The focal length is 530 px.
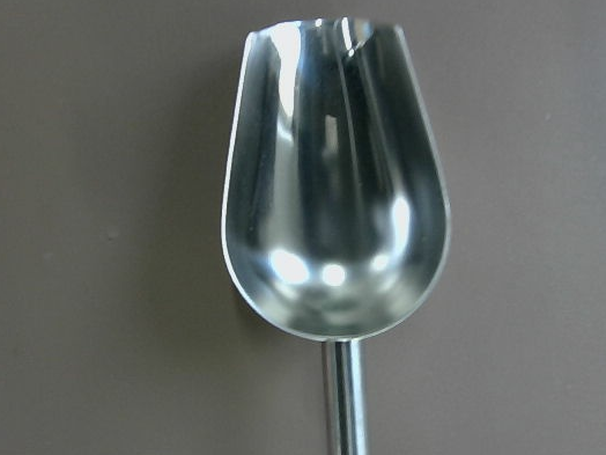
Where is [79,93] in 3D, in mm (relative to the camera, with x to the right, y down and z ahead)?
(-120, -72, 285)

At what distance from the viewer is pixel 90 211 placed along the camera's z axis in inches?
11.41

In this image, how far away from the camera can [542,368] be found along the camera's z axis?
291mm

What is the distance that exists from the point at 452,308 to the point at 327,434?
3.83 inches

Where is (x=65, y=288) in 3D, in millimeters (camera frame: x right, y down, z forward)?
(-130, 34, 294)

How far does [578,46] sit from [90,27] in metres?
0.257

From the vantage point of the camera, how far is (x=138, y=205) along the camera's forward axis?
0.948 feet

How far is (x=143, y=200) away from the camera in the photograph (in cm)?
28.9

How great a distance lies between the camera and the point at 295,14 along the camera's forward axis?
278 mm

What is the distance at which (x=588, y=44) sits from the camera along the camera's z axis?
0.276 meters

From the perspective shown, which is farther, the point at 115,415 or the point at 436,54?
the point at 115,415

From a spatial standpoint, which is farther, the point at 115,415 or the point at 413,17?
the point at 115,415

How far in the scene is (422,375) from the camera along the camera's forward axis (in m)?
0.293

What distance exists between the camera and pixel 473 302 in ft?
0.948

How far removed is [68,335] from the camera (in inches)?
11.65

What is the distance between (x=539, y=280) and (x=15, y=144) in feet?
0.956

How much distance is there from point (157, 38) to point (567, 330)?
0.269 m

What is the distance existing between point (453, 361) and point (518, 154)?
0.116 metres

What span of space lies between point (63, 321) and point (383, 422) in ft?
0.604

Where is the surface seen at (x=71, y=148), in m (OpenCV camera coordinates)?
(-0.125, -0.042, 0.287)
